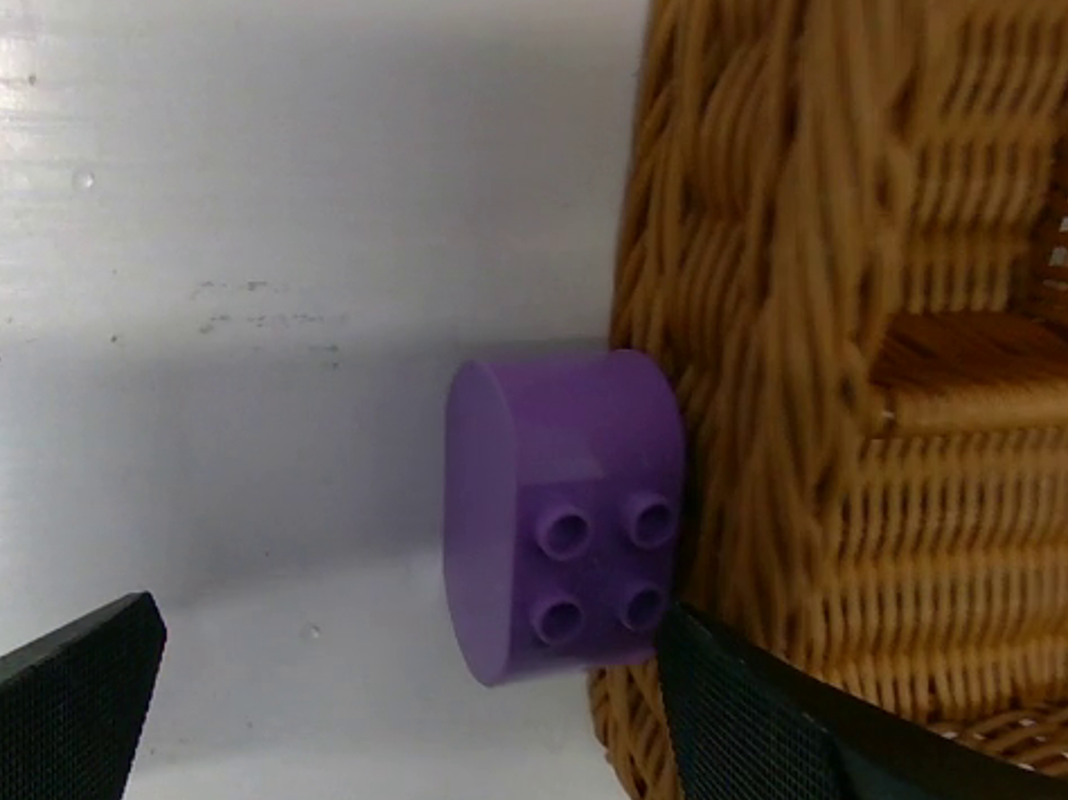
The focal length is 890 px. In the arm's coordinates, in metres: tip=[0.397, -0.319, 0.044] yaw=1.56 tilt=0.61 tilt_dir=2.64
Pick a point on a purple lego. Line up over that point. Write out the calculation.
Purple lego: at (566, 514)
Where the gripper would land: (361, 544)
Offset right in the picture ≈ 0.024 m
Offset up in the picture ≈ 0.019 m
Picture right, in the arm's axes = (cos(yaw), sin(yaw)) = (cos(1.56), sin(1.56)) = (0.011, 1.000)
Picture up, in the arm's axes = (-sin(yaw), cos(yaw)) = (-1.000, 0.011)
Move = offset right × picture right + offset up × picture up = 0.024 × (0.011, 1.000) + 0.019 × (-1.000, 0.011) = (-0.019, 0.024) m
Goal = tip + move = (0.397, -0.319) + (-0.019, 0.024) = (0.378, -0.295) m
Length of the move = √((-0.019)² + 0.024²) = 0.031 m
Lined up before moving (within 0.02 m)? 0.031 ≥ 0.02, so no
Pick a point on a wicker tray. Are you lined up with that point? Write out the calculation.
Wicker tray: at (803, 233)
Where the gripper would land: (361, 544)
Offset right in the picture ≈ 0.046 m
Offset up in the picture ≈ 0.063 m
Picture right, in the arm's axes = (cos(yaw), sin(yaw)) = (cos(1.56), sin(1.56)) = (0.011, 1.000)
Picture up, in the arm's axes = (-sin(yaw), cos(yaw)) = (-1.000, 0.011)
Move = offset right × picture right + offset up × picture up = 0.046 × (0.011, 1.000) + 0.063 × (-1.000, 0.011) = (-0.062, 0.047) m
Goal = tip + move = (0.397, -0.319) + (-0.062, 0.047) = (0.335, -0.272) m
Length of the move = √((-0.062)² + 0.047²) = 0.078 m
Lined up (within 0.02 m)? 0.078 ≥ 0.02, so no
